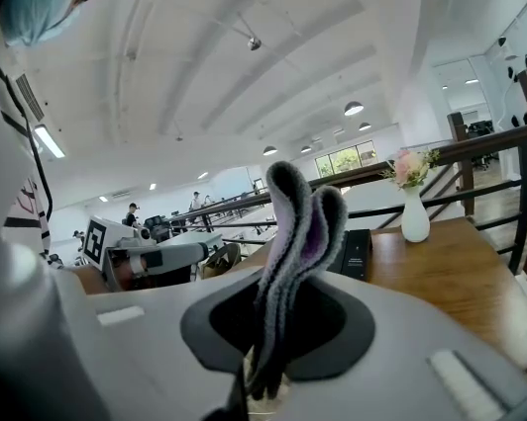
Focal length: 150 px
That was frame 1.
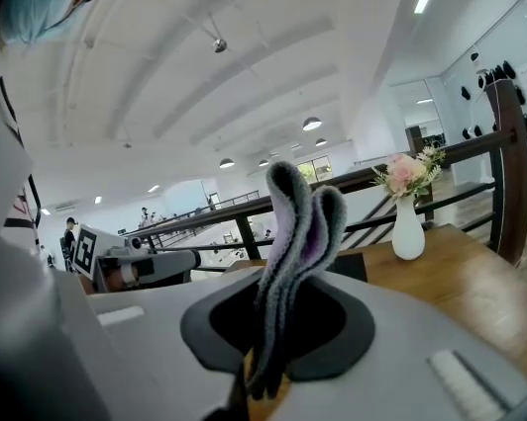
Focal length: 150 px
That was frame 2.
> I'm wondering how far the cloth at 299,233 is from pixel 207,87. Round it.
453 cm
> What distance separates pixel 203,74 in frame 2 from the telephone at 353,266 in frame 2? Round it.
427 cm
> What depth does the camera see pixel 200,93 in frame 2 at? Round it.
318 cm
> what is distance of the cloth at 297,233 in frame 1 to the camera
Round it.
7 cm
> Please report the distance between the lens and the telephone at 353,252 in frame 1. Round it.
49 cm
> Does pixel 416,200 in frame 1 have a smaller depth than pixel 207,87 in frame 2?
yes
